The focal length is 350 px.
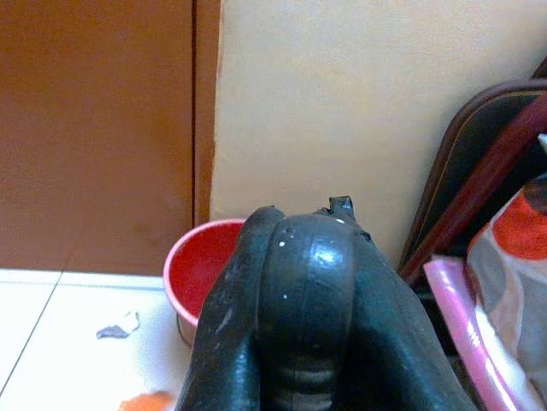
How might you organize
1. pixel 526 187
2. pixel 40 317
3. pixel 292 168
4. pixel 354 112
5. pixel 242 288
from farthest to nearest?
pixel 40 317 > pixel 292 168 > pixel 354 112 > pixel 526 187 > pixel 242 288

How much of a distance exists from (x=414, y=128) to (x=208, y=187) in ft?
1.363

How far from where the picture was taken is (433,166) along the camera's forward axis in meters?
0.647

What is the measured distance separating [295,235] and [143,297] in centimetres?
89.7

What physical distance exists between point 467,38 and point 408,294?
0.606m

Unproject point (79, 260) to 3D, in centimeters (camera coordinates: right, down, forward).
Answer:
(-48.8, 15.2, 86.0)

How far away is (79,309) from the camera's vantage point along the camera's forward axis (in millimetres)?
819

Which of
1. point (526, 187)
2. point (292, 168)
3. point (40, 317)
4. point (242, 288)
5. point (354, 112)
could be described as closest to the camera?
point (242, 288)

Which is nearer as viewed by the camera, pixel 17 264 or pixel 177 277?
pixel 177 277

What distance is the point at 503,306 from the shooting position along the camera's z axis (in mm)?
528

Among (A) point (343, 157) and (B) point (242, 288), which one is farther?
(A) point (343, 157)

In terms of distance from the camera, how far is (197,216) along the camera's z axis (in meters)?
0.773

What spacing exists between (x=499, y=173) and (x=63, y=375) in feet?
2.990

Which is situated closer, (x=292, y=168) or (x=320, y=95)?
(x=320, y=95)

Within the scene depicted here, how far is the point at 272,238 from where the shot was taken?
0.064 metres

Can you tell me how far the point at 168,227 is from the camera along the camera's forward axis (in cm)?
80.0

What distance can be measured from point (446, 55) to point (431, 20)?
0.207ft

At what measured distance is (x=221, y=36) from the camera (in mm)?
528

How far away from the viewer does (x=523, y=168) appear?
532mm

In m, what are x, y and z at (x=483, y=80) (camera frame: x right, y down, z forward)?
(0.345, -0.197, 0.579)

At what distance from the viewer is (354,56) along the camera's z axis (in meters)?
0.549

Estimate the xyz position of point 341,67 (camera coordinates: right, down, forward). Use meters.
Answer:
(0.105, -0.212, 0.560)

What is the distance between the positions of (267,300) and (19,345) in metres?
0.939
